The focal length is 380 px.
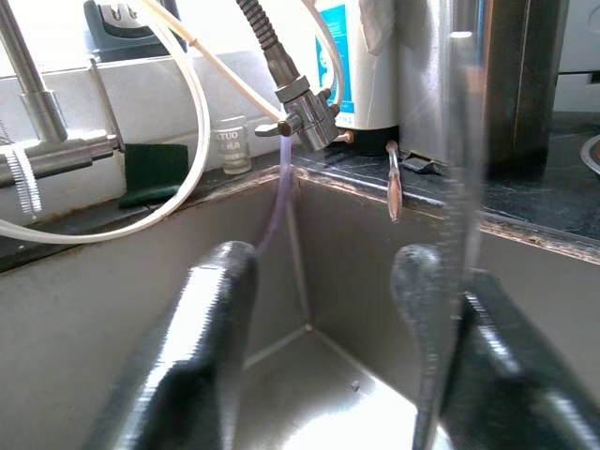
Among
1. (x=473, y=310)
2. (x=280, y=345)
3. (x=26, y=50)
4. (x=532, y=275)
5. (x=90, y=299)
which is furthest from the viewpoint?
(x=280, y=345)

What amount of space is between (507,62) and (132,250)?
360 mm

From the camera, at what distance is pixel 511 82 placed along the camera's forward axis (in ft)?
0.996

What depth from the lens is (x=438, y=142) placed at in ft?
1.081

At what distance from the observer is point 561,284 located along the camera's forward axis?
23.2 cm

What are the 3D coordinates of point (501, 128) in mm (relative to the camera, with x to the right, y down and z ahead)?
(166, -79, 316)

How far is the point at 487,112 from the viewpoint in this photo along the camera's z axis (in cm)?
30.7

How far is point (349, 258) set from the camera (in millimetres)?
392

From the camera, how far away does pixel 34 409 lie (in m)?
0.334

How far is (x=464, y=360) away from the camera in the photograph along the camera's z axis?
0.066 metres

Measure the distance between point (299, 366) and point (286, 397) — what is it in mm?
45

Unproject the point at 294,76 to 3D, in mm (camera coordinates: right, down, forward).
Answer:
(-6, -104, 267)

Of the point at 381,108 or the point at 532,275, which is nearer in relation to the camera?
the point at 532,275

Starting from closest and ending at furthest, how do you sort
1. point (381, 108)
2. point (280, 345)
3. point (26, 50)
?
1. point (26, 50)
2. point (381, 108)
3. point (280, 345)

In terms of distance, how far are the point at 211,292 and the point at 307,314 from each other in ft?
1.451

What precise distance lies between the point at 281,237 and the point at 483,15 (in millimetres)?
290

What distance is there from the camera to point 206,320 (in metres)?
0.063

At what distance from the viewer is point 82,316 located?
0.340 meters

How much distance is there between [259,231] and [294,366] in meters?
0.172

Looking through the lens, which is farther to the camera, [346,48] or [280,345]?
[280,345]

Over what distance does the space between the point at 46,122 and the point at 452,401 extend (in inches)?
13.67

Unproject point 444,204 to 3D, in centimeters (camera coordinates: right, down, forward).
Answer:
(10.7, -1.3, 28.4)

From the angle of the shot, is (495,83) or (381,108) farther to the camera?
(381,108)
